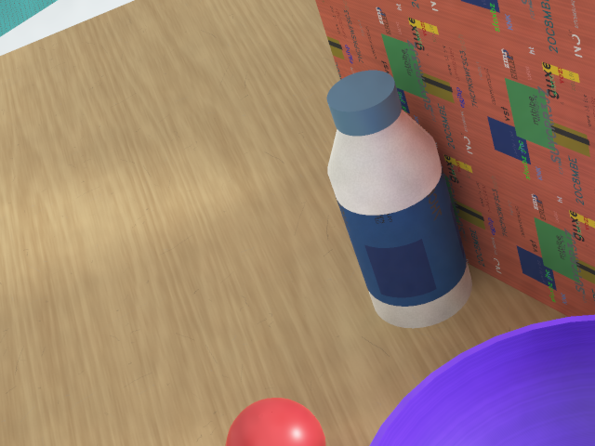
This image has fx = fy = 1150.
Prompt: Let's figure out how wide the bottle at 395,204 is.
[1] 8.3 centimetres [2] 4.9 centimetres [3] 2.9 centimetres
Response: [2]

